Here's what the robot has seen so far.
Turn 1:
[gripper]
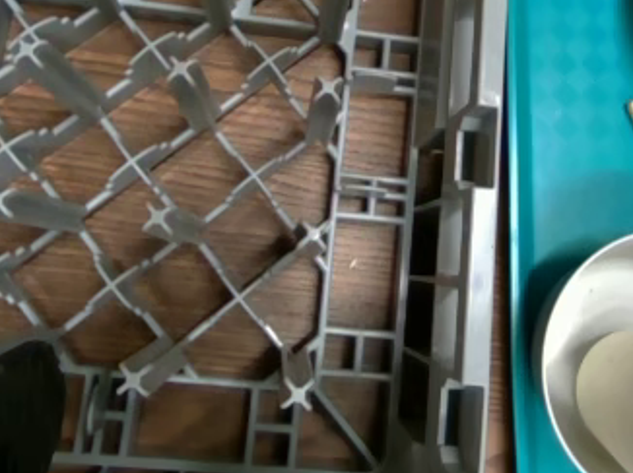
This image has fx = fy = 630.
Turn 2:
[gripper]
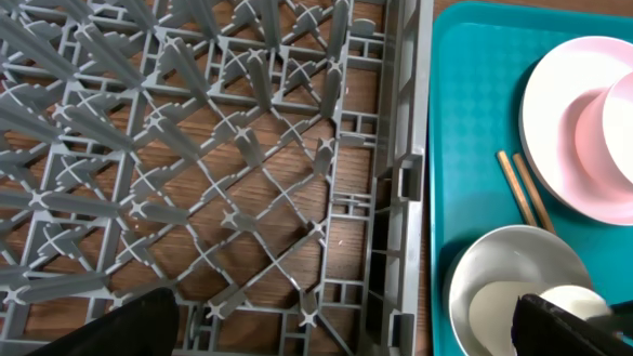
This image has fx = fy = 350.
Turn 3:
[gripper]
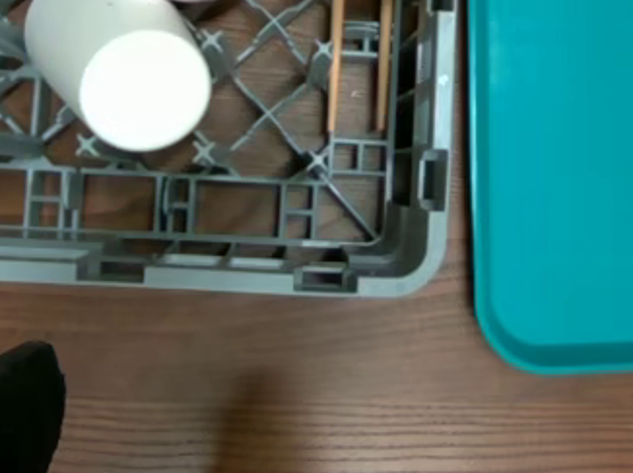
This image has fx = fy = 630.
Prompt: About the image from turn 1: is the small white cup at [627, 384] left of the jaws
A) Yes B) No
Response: B)

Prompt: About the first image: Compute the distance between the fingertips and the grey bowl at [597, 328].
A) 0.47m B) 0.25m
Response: B)

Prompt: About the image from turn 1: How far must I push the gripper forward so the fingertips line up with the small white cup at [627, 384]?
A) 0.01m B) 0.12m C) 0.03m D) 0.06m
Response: B)

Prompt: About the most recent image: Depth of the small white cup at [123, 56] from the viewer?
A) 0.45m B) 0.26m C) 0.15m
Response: B)

